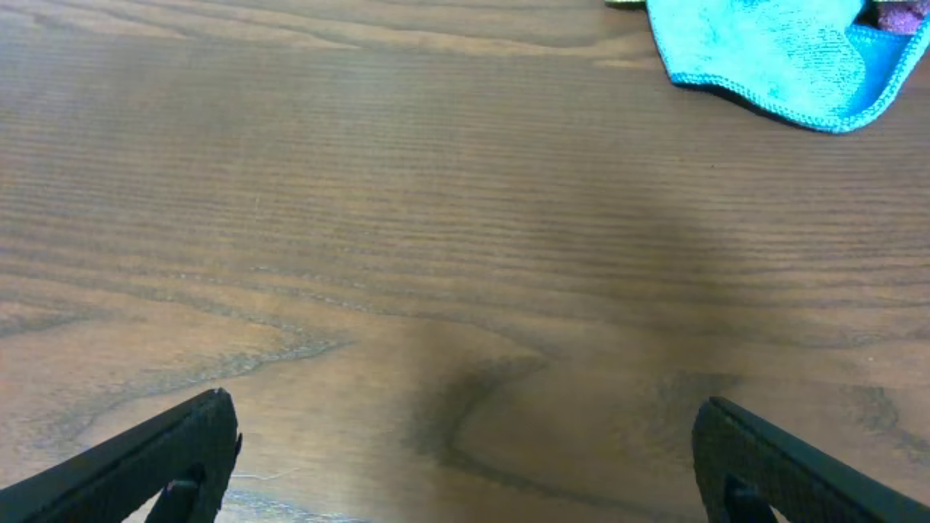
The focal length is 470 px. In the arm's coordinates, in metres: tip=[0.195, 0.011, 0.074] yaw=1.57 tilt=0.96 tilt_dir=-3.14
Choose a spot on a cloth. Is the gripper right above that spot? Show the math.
Cloth: at (818, 67)
Spot straight below the gripper: (462, 478)
Error right in the image ≈ 0.192 m
Error up in the image ≈ 0.201 m
Image right, in the arm's axes = (cos(yaw), sin(yaw)) = (cos(1.57), sin(1.57)) = (0.001, 1.000)
Image up, in the arm's axes = (-sin(yaw), cos(yaw)) = (-1.000, 0.001)
Move = error right · image right + error up · image up = 0.192 · (0.001, 1.000) + 0.201 · (-1.000, 0.001) = (-0.201, 0.192) m
New position = tip + move = (0.195, 0.011) + (-0.201, 0.192) = (-0.006, 0.203) m
Length of the move = √((-0.201)² + 0.192²) = 0.278 m
Lined up (within 0.02 m)? 0.278 ≥ 0.02, so no
